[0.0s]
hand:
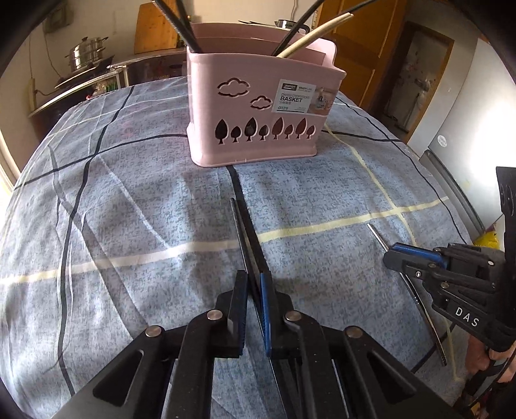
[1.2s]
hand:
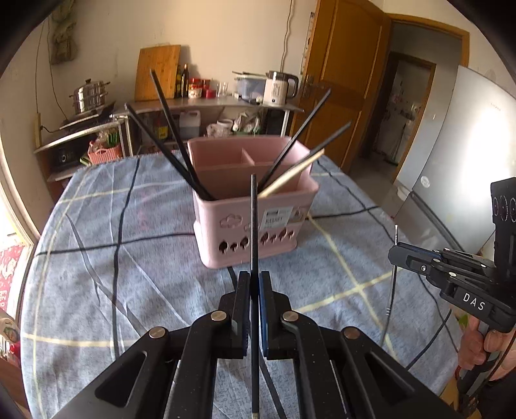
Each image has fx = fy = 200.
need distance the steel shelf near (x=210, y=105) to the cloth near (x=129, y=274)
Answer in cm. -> about 109.5cm
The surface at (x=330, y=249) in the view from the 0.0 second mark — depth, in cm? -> about 15.0cm
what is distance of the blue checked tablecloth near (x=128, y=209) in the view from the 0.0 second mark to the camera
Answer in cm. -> about 14.2cm
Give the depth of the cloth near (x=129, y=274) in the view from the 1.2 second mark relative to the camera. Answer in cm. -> about 22.5cm
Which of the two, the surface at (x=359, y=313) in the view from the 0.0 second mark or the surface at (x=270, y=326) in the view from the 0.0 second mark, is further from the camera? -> the surface at (x=359, y=313) in the view from the 0.0 second mark
